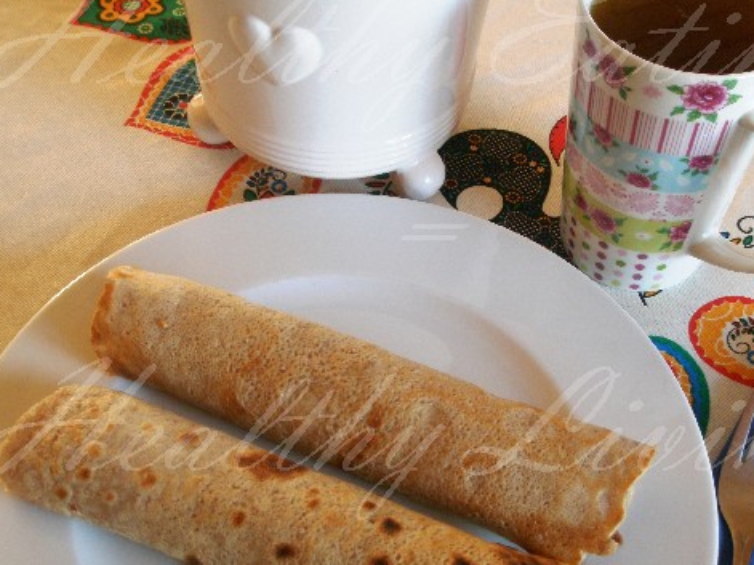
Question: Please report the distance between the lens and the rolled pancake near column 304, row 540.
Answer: It's about 46.8 cm away.

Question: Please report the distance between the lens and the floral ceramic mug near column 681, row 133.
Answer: It's about 51.4 cm away.

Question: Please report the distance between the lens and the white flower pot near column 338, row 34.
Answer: It's about 52.1 cm away.

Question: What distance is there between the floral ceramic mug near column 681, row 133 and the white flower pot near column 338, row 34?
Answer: roughly 12.8 cm

